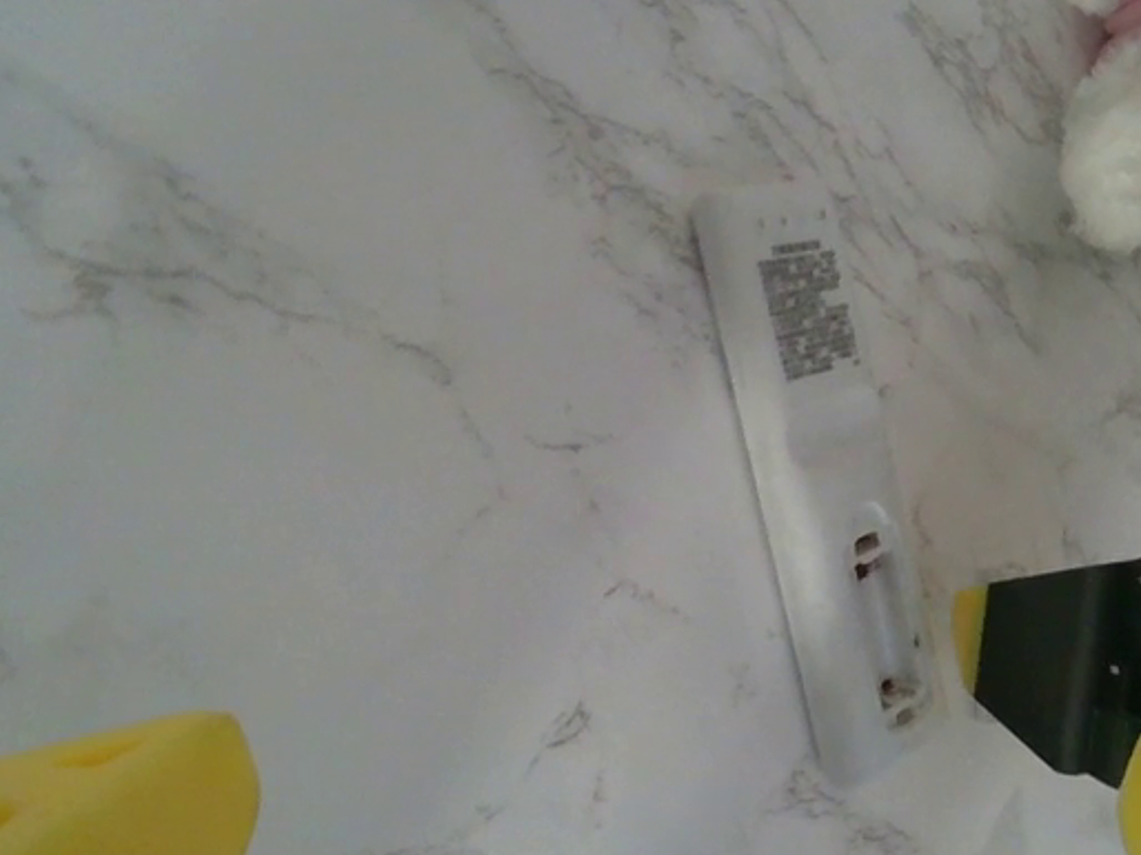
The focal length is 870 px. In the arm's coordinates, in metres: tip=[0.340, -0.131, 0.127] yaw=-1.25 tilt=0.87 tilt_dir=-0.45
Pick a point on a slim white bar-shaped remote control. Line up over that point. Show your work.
Slim white bar-shaped remote control: pixel (769, 240)
Going straight down, the gripper lands at: (346, 660)
Gap right in the picture ≈ 0.106 m
Gap up in the picture ≈ 0.111 m
Picture right, in the arm's axes = (cos(yaw), sin(yaw)) = (cos(-1.25), sin(-1.25)) = (0.315, -0.949)
Picture up, in the arm's axes = (-sin(yaw), cos(yaw)) = (0.949, 0.315)
Move = gap right × picture right + gap up × picture up = 0.106 × (0.315, -0.949) + 0.111 × (0.949, 0.315) = (0.139, -0.066) m
Goal = tip + move = (0.340, -0.131) + (0.139, -0.066) = (0.479, -0.197) m
Distance to move = √(0.139² + (-0.066)²) = 0.154 m
Already lined up (within 0.02 m)? 0.154 ≥ 0.02, so no
